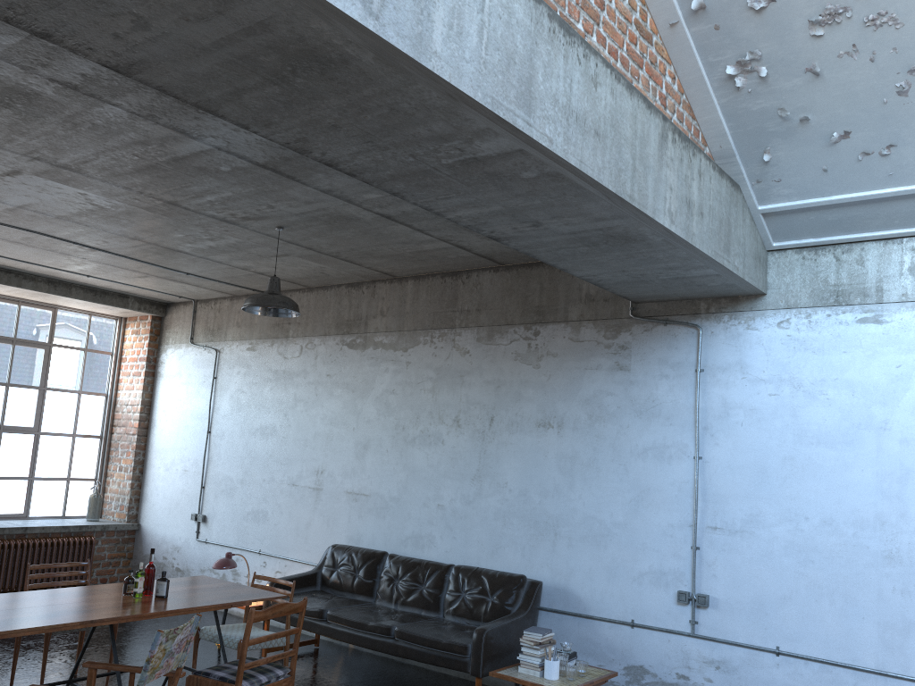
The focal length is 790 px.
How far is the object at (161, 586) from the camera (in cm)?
563.3
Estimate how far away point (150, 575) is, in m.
5.661
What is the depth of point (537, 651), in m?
6.020
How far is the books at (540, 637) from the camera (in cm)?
604.1
